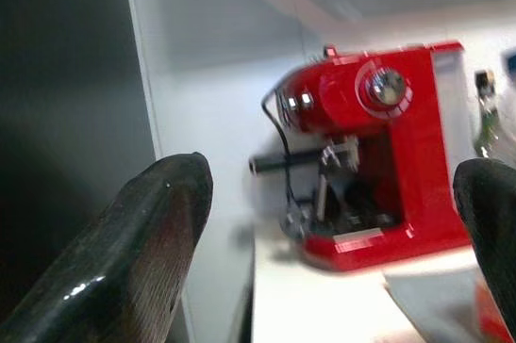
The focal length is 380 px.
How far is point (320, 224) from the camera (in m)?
0.556
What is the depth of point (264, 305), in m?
0.425
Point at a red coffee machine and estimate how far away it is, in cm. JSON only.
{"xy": [380, 207], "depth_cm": 54.9}
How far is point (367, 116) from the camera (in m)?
0.485
